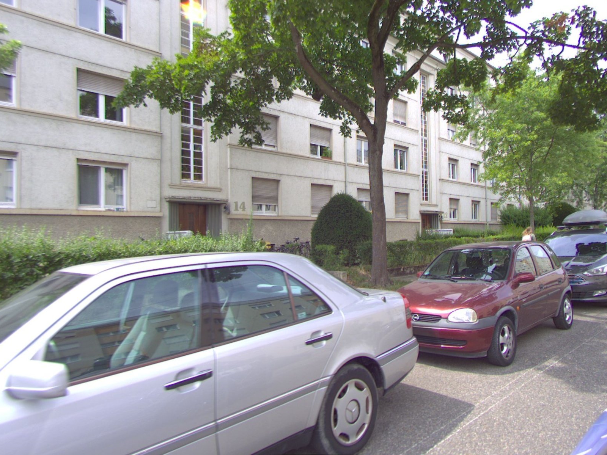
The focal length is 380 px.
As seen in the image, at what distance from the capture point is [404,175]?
967 inches

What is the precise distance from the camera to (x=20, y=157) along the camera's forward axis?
12.0m

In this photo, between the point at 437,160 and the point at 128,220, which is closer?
the point at 128,220

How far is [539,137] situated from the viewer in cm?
1630

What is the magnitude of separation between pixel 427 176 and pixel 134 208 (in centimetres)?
2068

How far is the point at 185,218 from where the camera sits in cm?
1580

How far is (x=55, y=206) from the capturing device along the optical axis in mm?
12510

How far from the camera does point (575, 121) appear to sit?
32.1ft

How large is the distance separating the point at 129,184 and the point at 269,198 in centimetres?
624

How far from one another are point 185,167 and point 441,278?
12.4 metres

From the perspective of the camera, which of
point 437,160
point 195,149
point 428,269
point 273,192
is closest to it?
point 428,269

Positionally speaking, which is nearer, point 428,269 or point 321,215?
point 428,269

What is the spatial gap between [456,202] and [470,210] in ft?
6.15

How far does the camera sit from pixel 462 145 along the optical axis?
29489 millimetres

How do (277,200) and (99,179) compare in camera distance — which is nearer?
(99,179)

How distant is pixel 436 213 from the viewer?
27.3 metres

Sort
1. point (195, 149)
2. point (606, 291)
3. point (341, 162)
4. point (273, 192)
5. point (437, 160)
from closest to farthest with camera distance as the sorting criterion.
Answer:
point (606, 291) < point (195, 149) < point (273, 192) < point (341, 162) < point (437, 160)

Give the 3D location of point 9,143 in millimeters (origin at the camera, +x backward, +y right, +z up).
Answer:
(-11799, -9006, 2465)

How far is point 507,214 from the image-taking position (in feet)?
89.4

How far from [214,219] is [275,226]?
3.03 metres

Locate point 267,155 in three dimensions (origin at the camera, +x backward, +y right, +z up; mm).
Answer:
(-17776, -1672, 3287)

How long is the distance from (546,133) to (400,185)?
30.5ft

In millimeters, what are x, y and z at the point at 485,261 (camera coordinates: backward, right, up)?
(-6166, 3021, -547)
